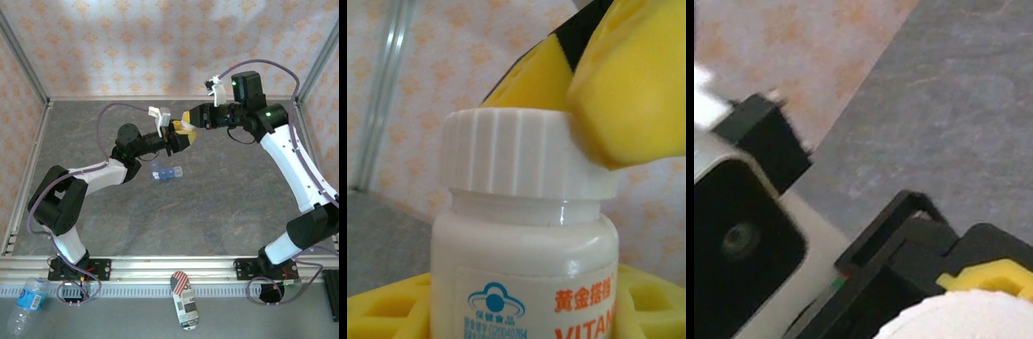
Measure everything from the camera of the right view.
<question>Measure how far the point at [935, 225] and the point at [990, 44] are from each other. Use centimeters. Use a full sentence.</question>
<answer>Taking depth into account, the point at [935, 225] and the point at [990, 44] are 50.1 cm apart.</answer>
<question>Quick one: the point at [819, 133] nearer the lens than the point at [780, 133]? (Y/N)</question>
<answer>N</answer>
<question>How much distance separates the camera from the point at [990, 44], in centimeters? Use a full sentence.</question>
<answer>From the lens, the point at [990, 44] is about 62.8 cm away.</answer>
<question>Between the point at [781, 256] and the point at [1021, 71], which is at greater depth? Use a full sentence.</question>
<answer>Between the point at [1021, 71] and the point at [781, 256], the one that lies farther from the camera is the point at [1021, 71].</answer>
